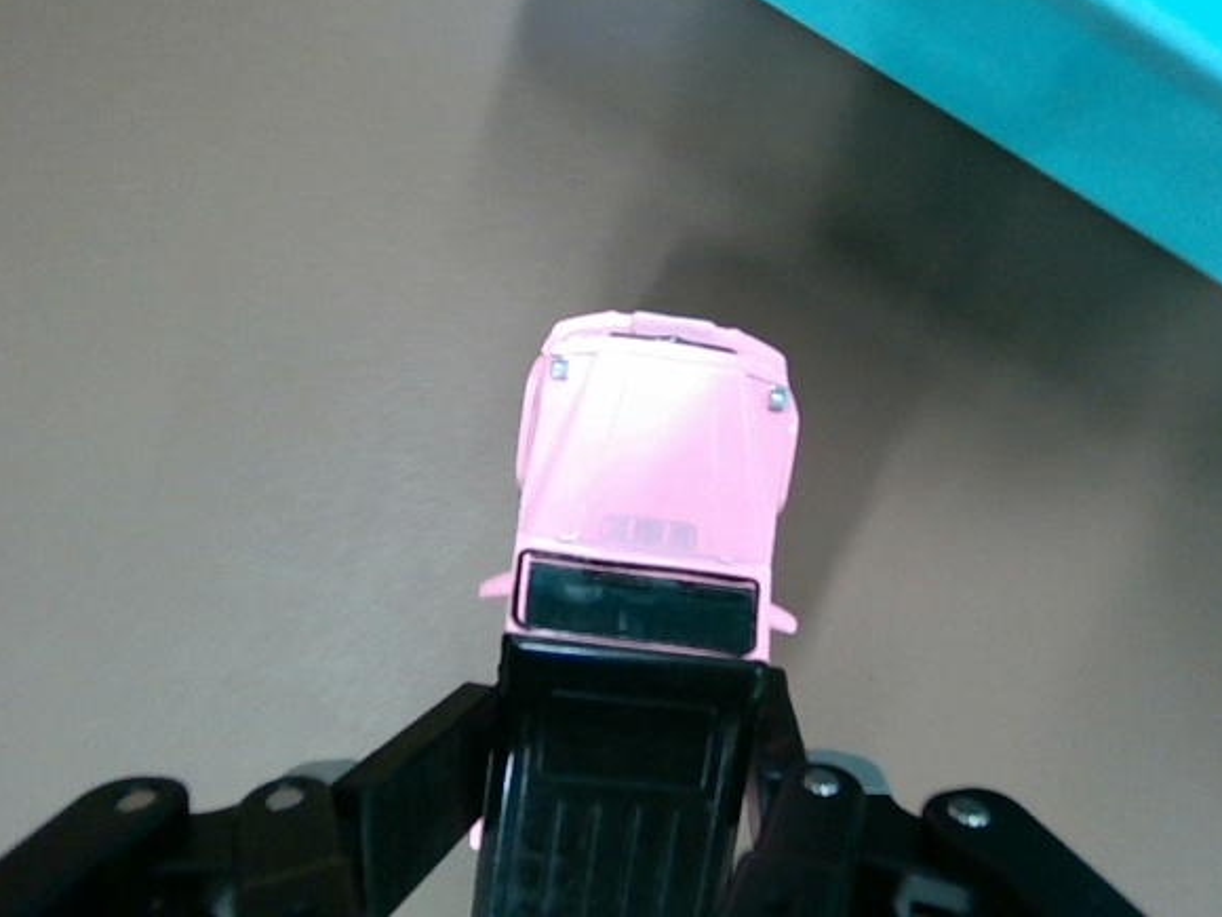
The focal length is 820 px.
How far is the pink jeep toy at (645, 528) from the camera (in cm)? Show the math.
True span ~ 5.6 cm
Edges: (634, 643), (668, 316)
Span in the image = sqrt((668 - 634)**2 + (643 - 316)**2) = 329 px
Distance from the camera = focal length * true span / span in the image = 820 * 5.6 / 329 = 14.0 cm
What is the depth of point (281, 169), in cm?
20.3
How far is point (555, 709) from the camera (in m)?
0.132
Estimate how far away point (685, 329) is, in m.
0.144
